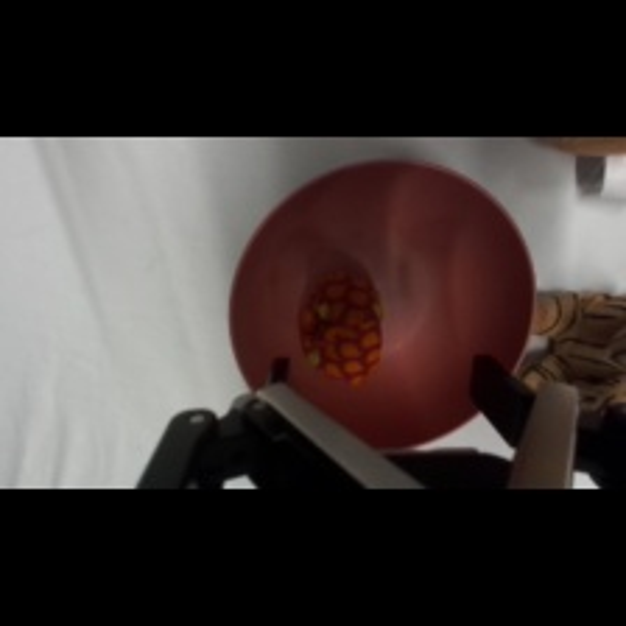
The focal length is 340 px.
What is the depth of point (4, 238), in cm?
23.3
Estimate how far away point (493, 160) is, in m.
0.227
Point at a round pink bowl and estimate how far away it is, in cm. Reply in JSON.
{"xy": [454, 275], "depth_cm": 23.1}
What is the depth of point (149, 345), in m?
0.259
